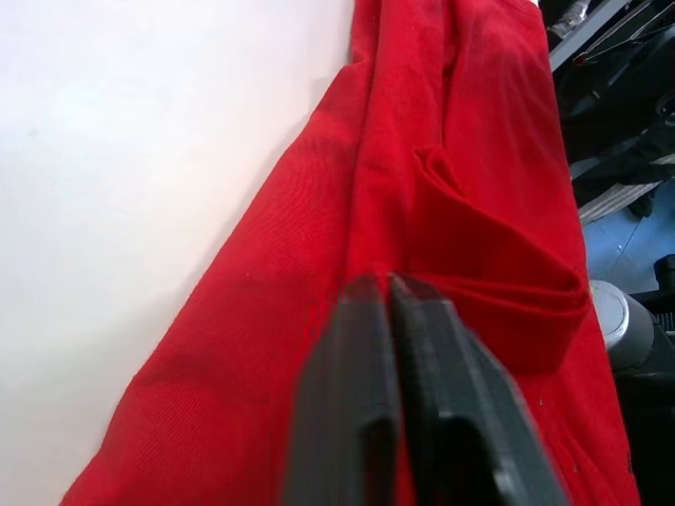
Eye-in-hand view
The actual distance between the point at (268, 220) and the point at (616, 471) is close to 12 cm.
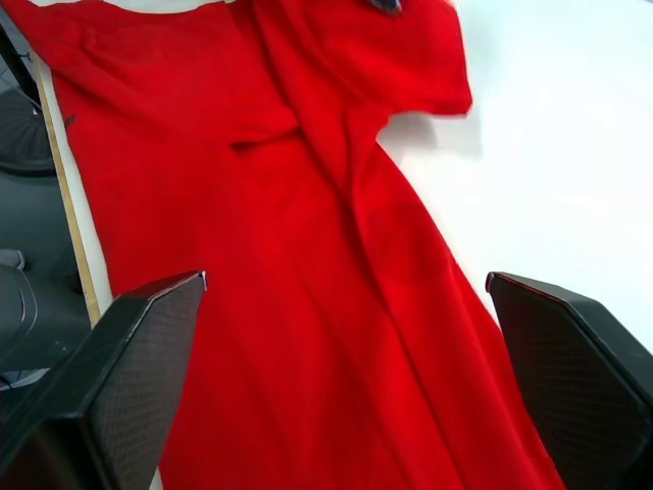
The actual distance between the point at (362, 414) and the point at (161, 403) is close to 10 cm.
